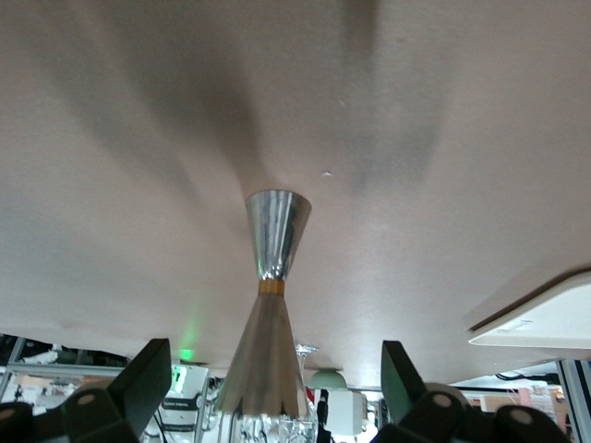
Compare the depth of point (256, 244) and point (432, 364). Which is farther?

Point (432, 364).

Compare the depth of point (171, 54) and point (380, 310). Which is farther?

Point (380, 310).

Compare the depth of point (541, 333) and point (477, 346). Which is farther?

Point (477, 346).

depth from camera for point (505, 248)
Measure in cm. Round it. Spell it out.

Twenty-five centimetres.

